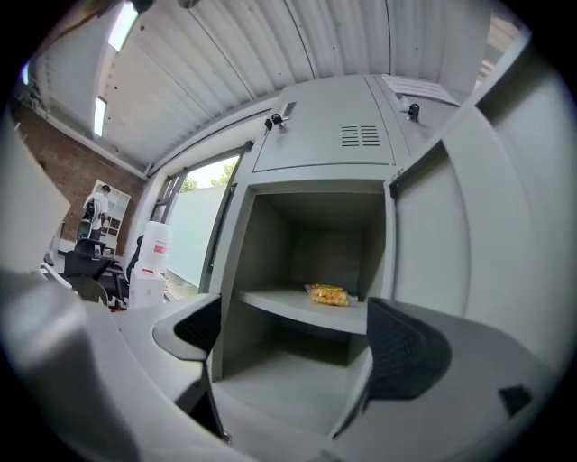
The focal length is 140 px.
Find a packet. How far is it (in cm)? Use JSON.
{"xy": [329, 294], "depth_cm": 26.1}
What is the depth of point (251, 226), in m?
0.271
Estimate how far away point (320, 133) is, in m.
0.229
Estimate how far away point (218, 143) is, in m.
1.512
